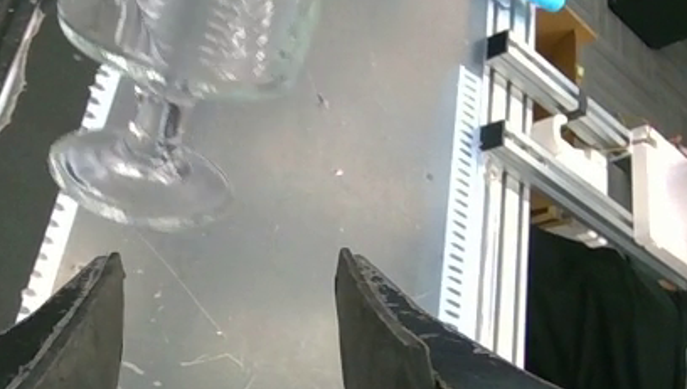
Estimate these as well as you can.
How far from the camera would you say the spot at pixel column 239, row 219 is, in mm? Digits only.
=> 517
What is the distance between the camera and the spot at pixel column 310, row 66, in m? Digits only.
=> 0.604
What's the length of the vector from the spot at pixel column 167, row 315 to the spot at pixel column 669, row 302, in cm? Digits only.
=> 78.9
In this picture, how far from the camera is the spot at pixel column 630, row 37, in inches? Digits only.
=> 123.3
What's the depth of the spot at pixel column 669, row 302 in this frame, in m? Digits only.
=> 1.032
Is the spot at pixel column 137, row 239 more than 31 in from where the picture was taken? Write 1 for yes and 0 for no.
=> 0
